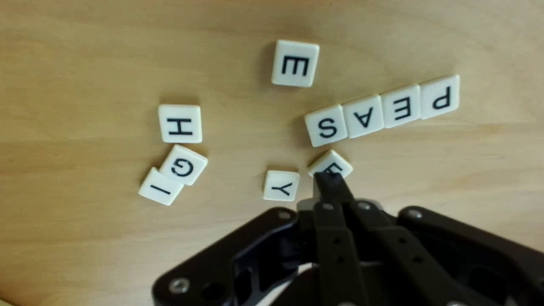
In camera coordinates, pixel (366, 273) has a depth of 3.6 inches.
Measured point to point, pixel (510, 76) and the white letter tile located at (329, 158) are 3.8 inches apart.
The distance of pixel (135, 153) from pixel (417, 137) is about 5.9 inches.
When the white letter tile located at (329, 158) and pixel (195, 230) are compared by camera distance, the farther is pixel (195, 230).
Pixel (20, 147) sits 6.0 inches from the camera.
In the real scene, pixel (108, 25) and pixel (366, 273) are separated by 5.2 inches, point to point.
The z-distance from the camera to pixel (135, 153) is 6.3 inches.
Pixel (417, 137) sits 6.7 inches from the camera.
